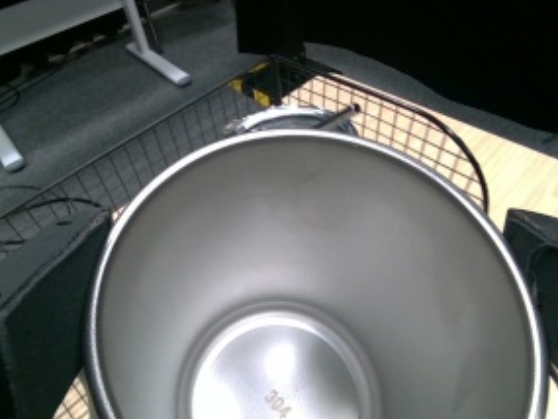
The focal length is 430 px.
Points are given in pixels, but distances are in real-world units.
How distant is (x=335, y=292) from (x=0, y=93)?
2.136 meters

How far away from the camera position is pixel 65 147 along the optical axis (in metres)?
1.563

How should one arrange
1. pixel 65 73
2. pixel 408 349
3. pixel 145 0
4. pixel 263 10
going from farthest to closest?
pixel 145 0
pixel 65 73
pixel 263 10
pixel 408 349

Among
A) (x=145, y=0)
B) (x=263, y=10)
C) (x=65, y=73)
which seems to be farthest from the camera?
(x=145, y=0)

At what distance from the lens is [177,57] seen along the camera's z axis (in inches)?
76.12

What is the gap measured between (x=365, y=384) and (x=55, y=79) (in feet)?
7.115

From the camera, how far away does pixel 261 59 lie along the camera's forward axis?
6.137 feet

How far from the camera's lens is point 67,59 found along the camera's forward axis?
2009mm

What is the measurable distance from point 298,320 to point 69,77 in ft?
6.966

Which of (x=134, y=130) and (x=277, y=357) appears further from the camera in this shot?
(x=134, y=130)

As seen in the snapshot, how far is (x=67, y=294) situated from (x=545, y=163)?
53.6 centimetres

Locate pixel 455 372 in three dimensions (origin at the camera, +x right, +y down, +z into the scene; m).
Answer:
(0.037, 0.034, 0.089)

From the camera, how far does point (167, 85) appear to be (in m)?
1.804

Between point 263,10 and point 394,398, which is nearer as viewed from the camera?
point 394,398

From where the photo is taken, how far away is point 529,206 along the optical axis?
44.3 cm

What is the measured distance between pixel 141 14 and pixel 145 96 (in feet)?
1.924

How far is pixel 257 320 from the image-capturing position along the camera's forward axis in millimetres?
116

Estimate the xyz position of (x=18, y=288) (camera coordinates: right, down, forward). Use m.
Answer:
(-0.039, 0.012, 0.062)

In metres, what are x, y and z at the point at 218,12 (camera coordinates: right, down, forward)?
(-0.324, -1.047, 2.240)

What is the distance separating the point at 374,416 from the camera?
103 mm

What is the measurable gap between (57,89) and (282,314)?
6.753ft

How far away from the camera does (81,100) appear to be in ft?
5.793
